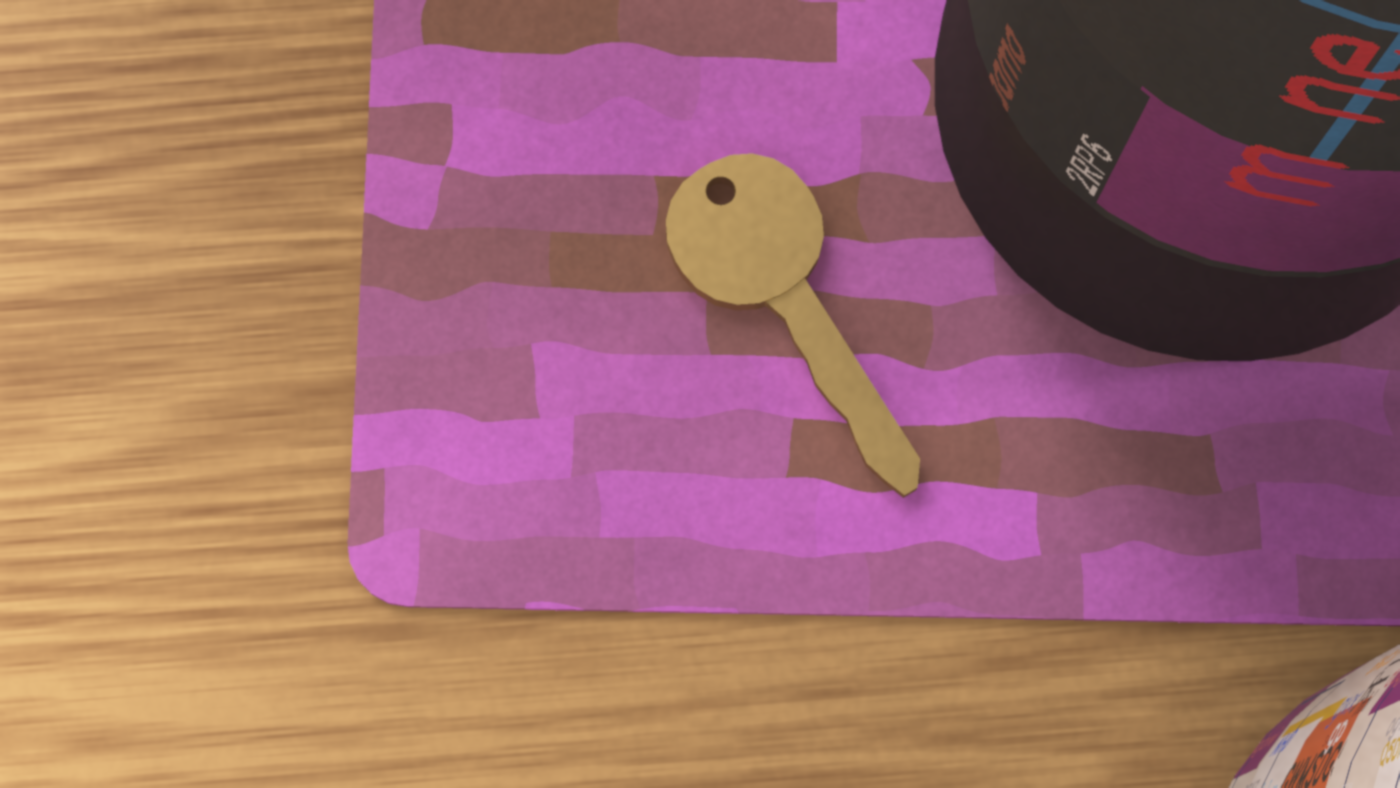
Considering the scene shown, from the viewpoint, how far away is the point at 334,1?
1.195 ft

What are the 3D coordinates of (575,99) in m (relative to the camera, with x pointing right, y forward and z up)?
(-0.017, 0.360, 0.039)

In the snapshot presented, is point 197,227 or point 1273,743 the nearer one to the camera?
point 1273,743

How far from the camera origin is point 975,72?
0.326 m

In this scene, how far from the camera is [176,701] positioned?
0.342 m

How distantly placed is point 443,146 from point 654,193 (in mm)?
29

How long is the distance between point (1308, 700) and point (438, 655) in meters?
0.109

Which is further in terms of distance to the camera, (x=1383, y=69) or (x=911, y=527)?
(x=911, y=527)

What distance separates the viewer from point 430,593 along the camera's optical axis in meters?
0.344

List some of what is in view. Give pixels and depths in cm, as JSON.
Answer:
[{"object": "key", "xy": [773, 273], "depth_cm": 35.2}]

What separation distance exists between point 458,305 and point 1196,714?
109 millimetres

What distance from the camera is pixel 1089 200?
315 millimetres

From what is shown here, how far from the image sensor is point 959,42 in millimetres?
333

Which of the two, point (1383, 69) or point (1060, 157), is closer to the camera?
point (1383, 69)

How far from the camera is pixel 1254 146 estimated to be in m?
0.276

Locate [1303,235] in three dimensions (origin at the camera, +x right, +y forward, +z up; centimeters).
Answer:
(6.7, 29.8, 1.8)

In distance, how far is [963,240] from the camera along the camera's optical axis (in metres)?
0.356

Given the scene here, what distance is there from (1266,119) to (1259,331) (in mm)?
73
